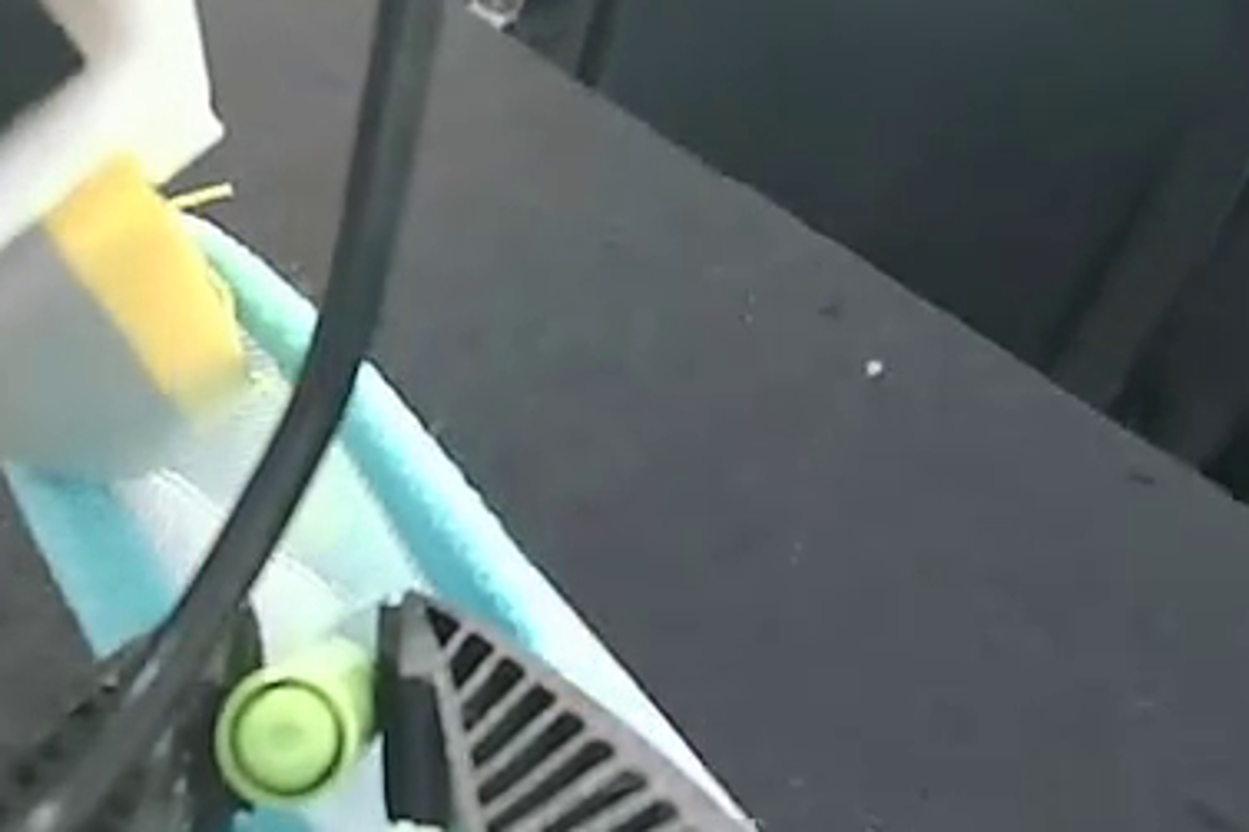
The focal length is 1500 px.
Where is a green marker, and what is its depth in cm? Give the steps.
Pixel: (286, 737)
Endpoints: (220, 769), (371, 686)
Size in pixels = √((371 - 220)² + (769 - 686)²) = 172 px
Real size ≈ 1.4 cm
Distance = focal length × real size / size in pixels = 1500 × 1.4 / 172 = 12.2 cm
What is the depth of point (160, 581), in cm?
15.0
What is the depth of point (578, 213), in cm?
50.7
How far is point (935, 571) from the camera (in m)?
0.400
